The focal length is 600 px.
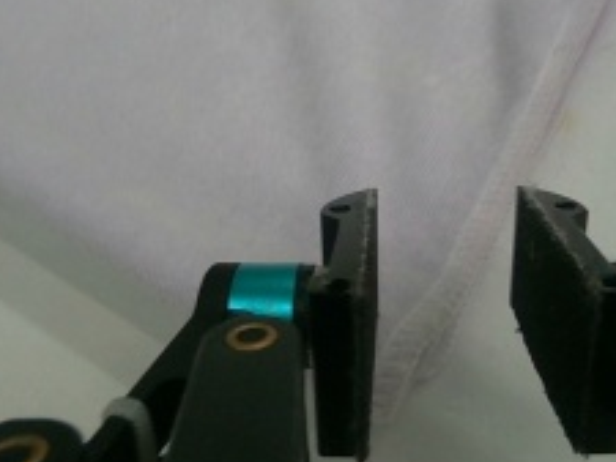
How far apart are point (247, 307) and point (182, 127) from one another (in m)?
0.11

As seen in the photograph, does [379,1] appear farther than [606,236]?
Yes

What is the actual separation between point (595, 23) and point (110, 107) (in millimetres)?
152

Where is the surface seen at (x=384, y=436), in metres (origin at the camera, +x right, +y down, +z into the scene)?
(0.016, 0.042, 0.120)

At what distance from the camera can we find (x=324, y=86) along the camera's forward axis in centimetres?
17.9

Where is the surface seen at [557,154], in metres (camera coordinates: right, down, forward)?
(0.066, -0.020, 0.151)

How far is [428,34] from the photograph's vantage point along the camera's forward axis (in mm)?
185

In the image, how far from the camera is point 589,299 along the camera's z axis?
0.07 meters

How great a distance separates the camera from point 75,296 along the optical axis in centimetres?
15.2

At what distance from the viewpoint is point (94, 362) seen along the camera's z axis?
0.14 m

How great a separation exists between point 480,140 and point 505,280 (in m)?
0.05

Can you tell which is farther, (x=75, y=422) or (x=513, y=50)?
(x=513, y=50)

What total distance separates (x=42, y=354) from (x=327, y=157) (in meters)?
0.08

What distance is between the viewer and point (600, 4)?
0.18 m

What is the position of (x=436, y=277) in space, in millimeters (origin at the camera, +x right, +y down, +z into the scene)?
(28, 10, 127)

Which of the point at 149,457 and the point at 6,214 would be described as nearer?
the point at 149,457

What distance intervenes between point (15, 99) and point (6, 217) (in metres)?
0.05

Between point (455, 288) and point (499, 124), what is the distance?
61mm

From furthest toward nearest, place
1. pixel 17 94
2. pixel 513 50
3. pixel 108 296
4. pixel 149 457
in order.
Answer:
pixel 17 94
pixel 513 50
pixel 108 296
pixel 149 457

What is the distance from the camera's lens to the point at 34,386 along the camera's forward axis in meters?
0.14

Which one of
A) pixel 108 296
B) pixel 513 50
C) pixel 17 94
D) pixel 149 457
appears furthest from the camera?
pixel 17 94

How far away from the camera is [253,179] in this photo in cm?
16.3

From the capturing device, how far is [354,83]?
178mm
